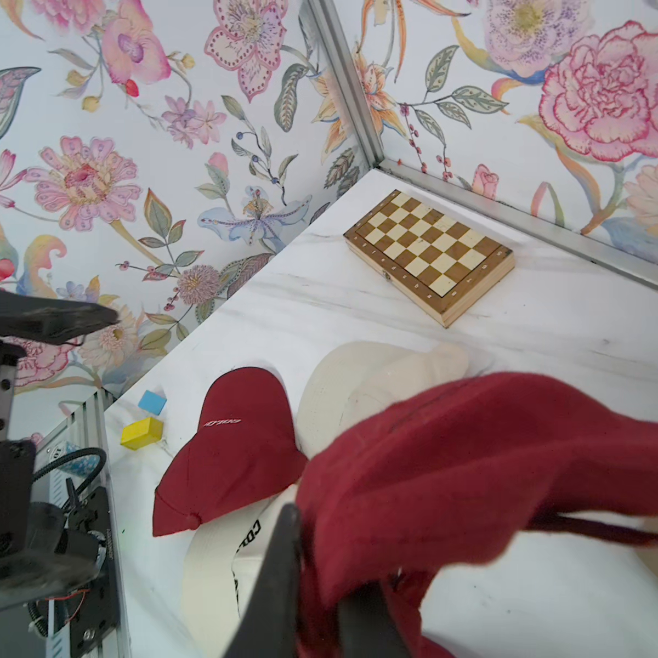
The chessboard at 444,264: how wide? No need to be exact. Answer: 0.13 m.
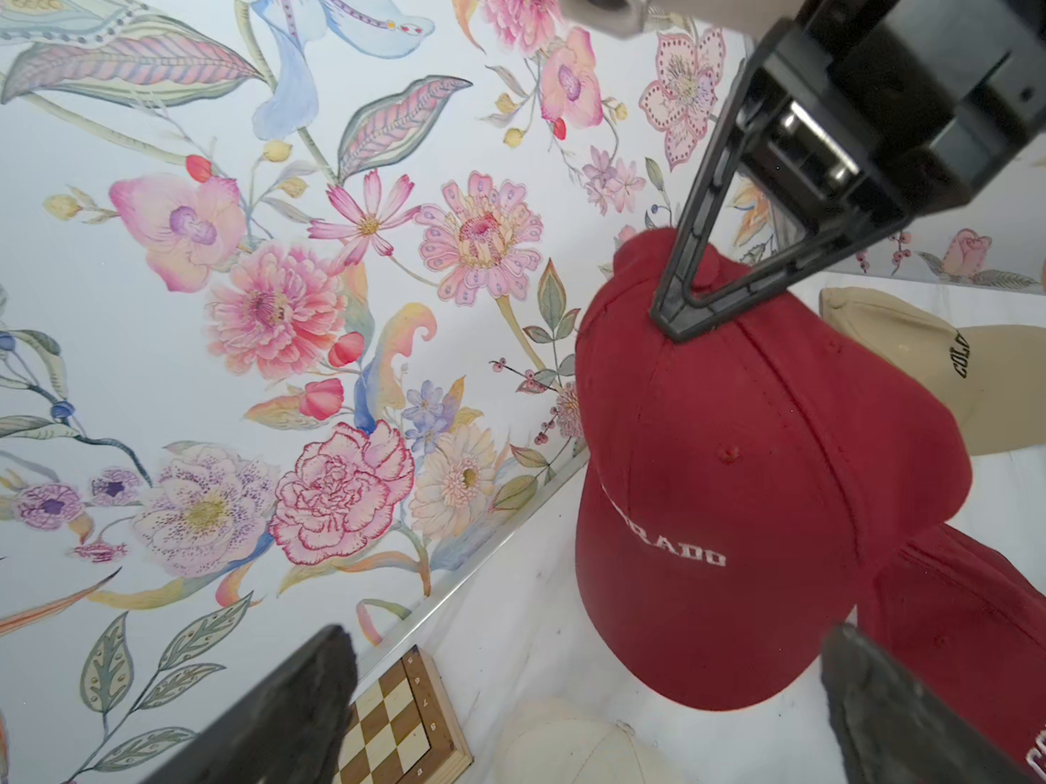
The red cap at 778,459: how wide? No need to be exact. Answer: 0.14 m.
